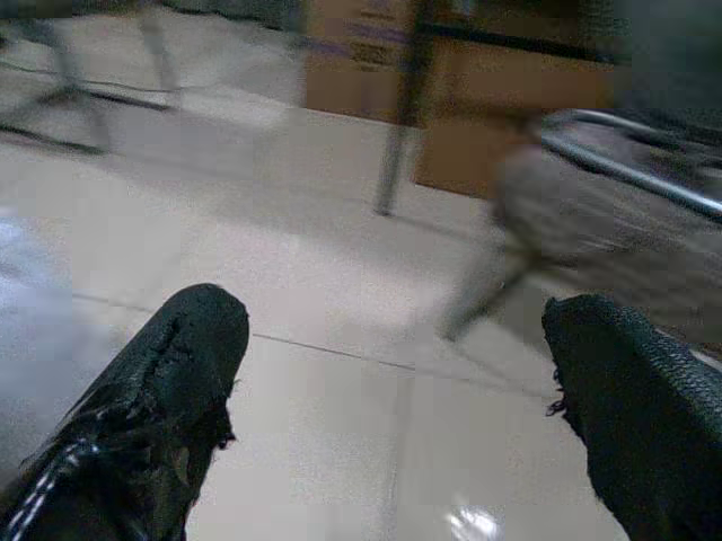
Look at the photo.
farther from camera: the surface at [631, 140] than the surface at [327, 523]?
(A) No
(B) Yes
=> B
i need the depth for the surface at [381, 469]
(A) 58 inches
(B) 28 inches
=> B
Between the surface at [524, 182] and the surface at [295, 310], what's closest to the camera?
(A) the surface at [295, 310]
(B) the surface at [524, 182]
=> B
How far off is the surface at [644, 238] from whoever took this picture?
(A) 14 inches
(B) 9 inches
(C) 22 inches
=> C
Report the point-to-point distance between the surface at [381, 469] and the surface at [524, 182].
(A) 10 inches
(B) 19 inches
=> B
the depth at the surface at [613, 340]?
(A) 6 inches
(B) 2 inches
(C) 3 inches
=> C
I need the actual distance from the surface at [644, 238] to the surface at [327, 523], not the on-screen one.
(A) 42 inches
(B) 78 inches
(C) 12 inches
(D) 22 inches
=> D
